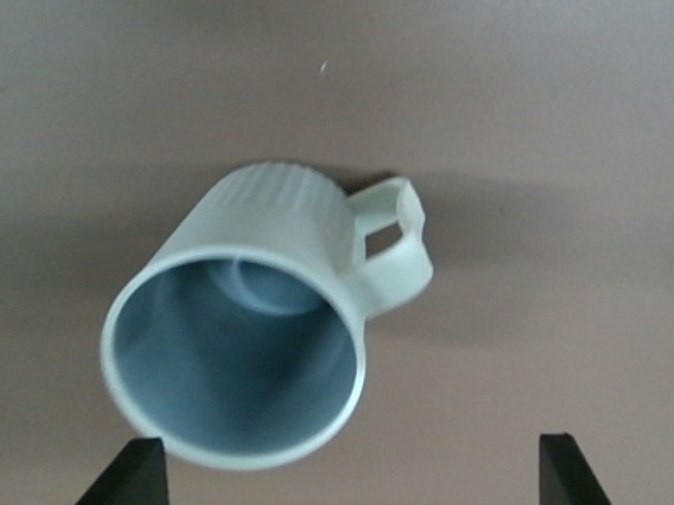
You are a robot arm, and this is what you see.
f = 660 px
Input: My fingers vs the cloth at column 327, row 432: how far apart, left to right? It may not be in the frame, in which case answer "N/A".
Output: N/A
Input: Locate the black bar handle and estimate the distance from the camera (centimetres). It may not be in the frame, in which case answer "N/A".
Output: N/A
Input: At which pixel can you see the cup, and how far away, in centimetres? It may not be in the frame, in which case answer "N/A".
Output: column 249, row 326, 29.6 centimeters
